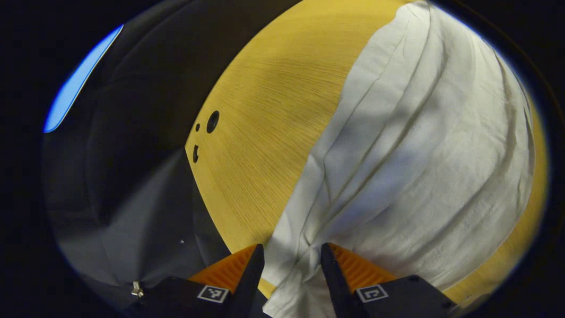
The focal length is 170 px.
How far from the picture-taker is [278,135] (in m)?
0.196

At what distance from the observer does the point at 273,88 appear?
8.64 inches

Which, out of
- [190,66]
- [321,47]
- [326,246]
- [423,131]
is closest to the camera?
[423,131]

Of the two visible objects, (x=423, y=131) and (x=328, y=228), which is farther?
(x=328, y=228)

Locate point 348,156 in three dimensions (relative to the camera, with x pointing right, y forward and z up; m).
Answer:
(0.049, 0.120, 0.002)

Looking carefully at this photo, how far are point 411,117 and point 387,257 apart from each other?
11.4 cm

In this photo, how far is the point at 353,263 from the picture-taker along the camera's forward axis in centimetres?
8.2

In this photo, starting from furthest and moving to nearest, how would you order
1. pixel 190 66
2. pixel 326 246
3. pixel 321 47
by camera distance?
1. pixel 190 66
2. pixel 321 47
3. pixel 326 246

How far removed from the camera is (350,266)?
79mm

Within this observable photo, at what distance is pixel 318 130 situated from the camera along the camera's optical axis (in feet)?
0.521

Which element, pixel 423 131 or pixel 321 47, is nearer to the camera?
pixel 423 131

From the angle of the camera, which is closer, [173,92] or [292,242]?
[292,242]

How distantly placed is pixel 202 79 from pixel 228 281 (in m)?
0.453

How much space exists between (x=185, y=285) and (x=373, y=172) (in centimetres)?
13.9

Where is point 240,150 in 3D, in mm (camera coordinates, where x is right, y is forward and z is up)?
(-63, 245, 15)

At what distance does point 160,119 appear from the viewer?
0.335 m

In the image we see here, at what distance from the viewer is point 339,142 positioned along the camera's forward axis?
0.126 meters

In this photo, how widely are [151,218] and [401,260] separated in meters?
0.571

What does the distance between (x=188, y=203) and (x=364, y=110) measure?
1.762ft

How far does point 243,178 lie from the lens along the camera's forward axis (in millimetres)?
229

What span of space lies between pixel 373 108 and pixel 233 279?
0.532ft

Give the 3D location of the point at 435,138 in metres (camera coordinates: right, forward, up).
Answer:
(0.095, 0.074, 0.018)

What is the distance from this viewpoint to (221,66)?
361mm
